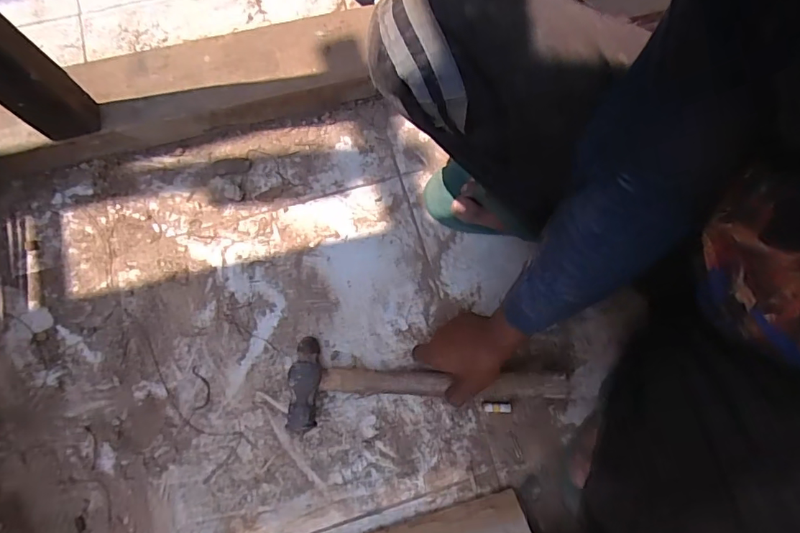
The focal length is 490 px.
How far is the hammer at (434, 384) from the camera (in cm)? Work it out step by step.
Edges: (286, 416), (569, 377)
Real span across the view: about 34.6 cm
Span in pixels = sqrt((569 - 286)^2 + (416 - 377)^2) = 286 px
Distance from the camera = focal length * real span / span in pixels = 490 * 34.6 / 286 = 59.3 cm
